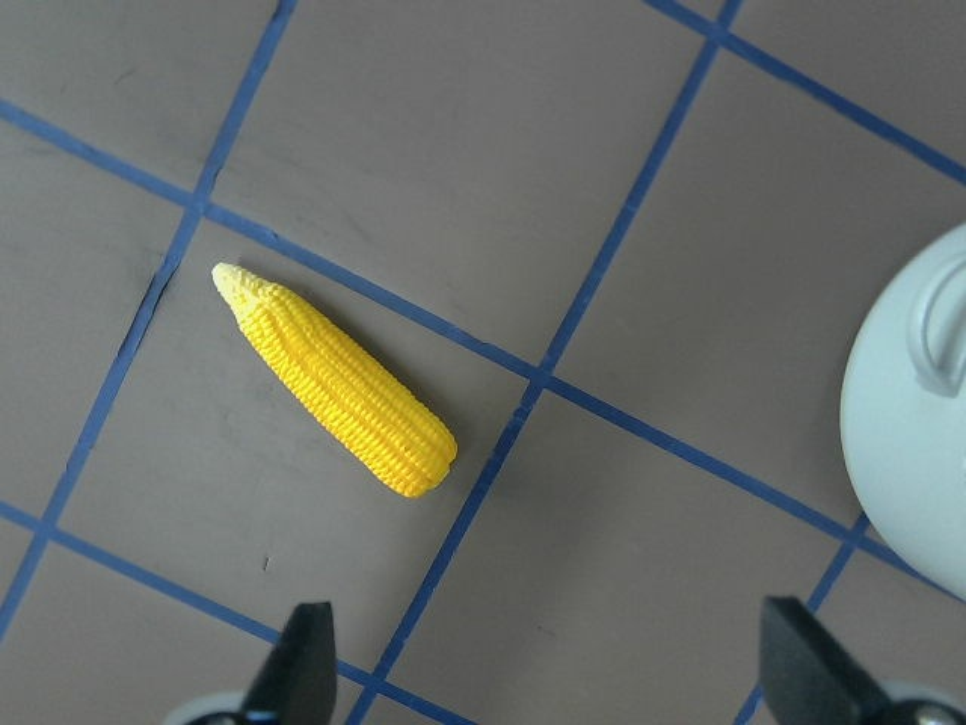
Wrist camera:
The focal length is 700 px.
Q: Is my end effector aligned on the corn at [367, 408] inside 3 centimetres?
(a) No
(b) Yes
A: a
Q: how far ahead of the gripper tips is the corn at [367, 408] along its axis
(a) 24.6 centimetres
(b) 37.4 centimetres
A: a
